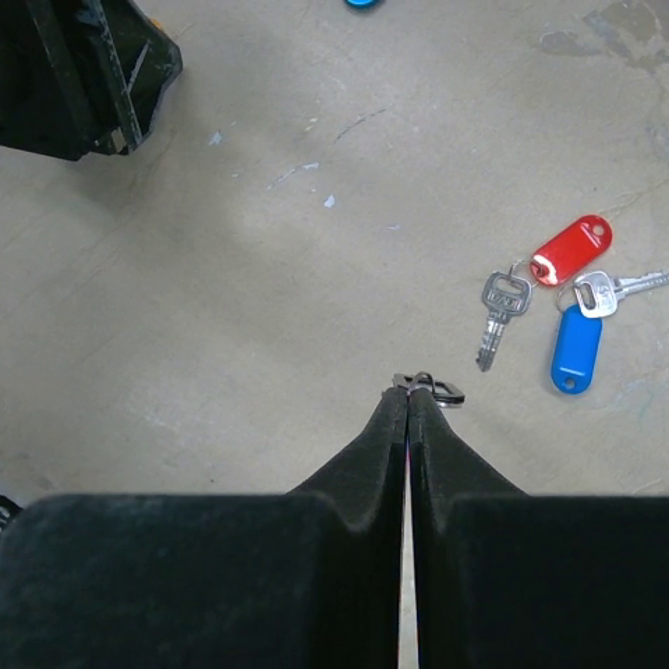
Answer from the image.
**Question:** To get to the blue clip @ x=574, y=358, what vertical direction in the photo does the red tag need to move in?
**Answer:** down

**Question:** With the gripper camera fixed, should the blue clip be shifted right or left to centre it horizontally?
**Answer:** left

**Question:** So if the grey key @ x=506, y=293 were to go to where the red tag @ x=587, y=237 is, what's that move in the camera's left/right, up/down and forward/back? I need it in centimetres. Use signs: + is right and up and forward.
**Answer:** (4.3, 2.9, -0.2)

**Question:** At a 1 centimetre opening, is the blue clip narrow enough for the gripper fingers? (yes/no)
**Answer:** no

